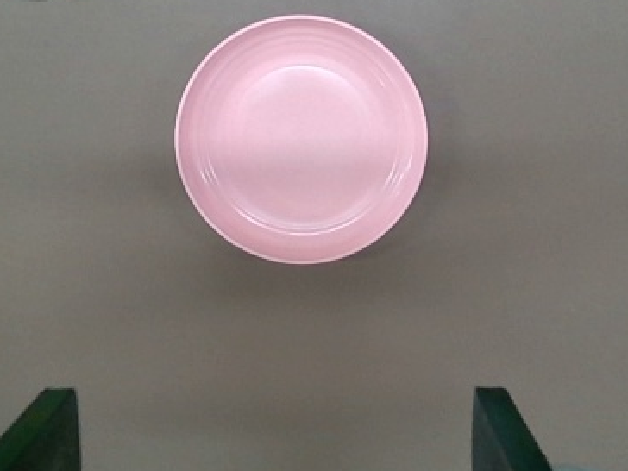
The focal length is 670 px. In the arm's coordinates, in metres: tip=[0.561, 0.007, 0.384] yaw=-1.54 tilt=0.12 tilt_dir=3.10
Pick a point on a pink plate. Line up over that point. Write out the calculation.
Pink plate: at (301, 118)
Spot straight below the gripper: (310, 129)
Offset right in the picture ≈ -0.008 m
Offset up in the picture ≈ 0.009 m
Picture right, in the arm's axes = (cos(yaw), sin(yaw)) = (cos(-1.54), sin(-1.54)) = (0.031, -1.000)
Picture up, in the arm's axes = (-sin(yaw), cos(yaw)) = (1.000, 0.031)
Move = offset right × picture right + offset up × picture up = -0.008 × (0.031, -1.000) + 0.009 × (1.000, 0.031) = (0.009, 0.008) m
Target = tip + move = (0.561, 0.007) + (0.009, 0.008) = (0.570, 0.015) m
Distance to move = √(0.009² + 0.008²) = 0.012 m
Lined up before moving (within 0.02 m)? 0.012 < 0.02, so yes
